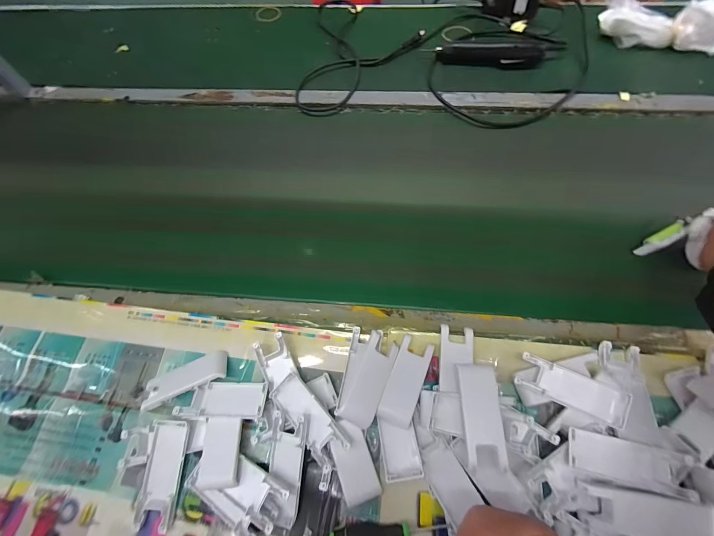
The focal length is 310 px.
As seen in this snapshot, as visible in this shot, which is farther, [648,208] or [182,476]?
[648,208]

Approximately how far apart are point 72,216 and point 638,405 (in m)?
1.360

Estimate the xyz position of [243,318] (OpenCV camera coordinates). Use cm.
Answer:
(-15.5, 6.9, 42.8)

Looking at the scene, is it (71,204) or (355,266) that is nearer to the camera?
(355,266)

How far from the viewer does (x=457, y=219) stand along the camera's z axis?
0.769m

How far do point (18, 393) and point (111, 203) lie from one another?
90.5 cm

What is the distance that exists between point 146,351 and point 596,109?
2.746 feet

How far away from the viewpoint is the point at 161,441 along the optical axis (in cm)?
35.7

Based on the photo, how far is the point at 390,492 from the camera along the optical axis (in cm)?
33.6

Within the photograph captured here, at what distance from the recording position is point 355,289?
79.9 cm

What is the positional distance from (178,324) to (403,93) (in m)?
0.564

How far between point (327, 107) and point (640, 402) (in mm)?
646

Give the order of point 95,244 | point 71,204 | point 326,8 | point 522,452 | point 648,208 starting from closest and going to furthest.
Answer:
point 522,452 < point 648,208 < point 326,8 < point 71,204 < point 95,244

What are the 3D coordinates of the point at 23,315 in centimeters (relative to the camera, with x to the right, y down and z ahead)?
(-47.3, 6.7, 44.4)

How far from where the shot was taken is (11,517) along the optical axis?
13.35 inches

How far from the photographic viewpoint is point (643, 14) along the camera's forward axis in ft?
2.034

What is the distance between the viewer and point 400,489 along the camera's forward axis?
1.109 ft

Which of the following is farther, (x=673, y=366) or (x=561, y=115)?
(x=561, y=115)

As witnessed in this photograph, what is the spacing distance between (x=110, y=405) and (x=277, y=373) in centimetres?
21.4

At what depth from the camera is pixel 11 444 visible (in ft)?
1.231

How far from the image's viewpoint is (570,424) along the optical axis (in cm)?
33.9

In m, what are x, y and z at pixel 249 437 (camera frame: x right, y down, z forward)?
(-0.124, 0.195, 0.362)

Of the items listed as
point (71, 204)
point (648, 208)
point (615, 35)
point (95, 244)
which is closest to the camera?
point (648, 208)
